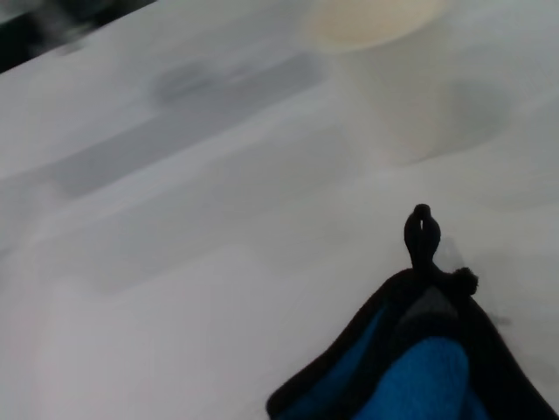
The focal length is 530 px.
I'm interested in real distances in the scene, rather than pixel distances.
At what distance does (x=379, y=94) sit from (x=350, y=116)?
77mm

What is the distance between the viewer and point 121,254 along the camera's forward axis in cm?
31.8

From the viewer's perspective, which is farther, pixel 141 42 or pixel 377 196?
pixel 141 42

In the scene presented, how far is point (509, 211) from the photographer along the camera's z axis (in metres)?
0.254

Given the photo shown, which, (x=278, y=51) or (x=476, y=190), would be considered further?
(x=278, y=51)

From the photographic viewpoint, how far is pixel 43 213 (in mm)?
372

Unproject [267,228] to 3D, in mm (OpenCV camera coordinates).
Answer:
(-10, 10, 295)

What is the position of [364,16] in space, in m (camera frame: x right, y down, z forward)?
(0.041, -0.101, 0.276)

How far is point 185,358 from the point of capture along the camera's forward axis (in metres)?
0.254

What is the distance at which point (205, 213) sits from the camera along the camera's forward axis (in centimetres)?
32.1

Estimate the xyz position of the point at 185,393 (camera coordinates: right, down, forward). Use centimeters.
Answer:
(-4.5, 8.3, 24.2)

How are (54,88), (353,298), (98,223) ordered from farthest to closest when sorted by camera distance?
(54,88) > (98,223) > (353,298)

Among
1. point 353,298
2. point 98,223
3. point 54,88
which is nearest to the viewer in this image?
point 353,298

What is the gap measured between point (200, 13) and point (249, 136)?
8.98 inches

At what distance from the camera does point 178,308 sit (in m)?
0.276

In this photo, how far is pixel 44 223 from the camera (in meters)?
0.363

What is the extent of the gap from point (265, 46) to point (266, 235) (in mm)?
211

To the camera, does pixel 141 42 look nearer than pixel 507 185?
No

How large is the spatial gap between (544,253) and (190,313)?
170 mm

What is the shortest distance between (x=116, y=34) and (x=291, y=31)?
212 mm

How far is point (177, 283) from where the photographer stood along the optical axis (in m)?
0.288

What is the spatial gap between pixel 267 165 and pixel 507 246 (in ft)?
0.495

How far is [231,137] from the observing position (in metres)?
0.366
